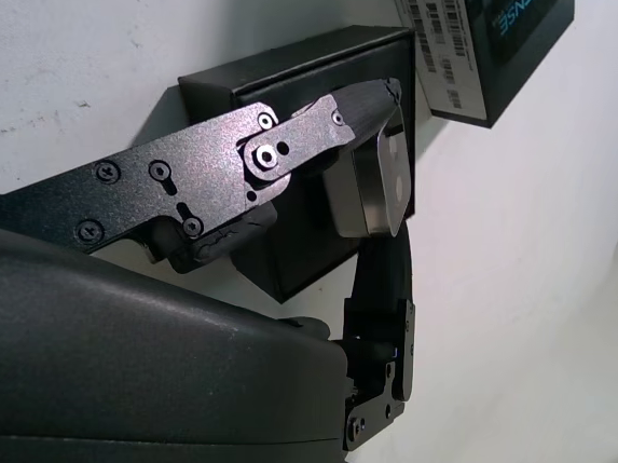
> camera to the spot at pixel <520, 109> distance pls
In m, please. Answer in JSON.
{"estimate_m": 0.319}
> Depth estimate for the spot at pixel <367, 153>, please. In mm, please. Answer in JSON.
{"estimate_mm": 131}
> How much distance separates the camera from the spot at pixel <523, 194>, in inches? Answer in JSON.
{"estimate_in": 15.2}
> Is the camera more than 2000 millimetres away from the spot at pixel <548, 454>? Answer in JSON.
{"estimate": false}
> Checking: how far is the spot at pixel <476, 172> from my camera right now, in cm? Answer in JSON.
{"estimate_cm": 31.2}
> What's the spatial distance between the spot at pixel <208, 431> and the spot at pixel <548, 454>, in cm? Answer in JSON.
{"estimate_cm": 97.1}
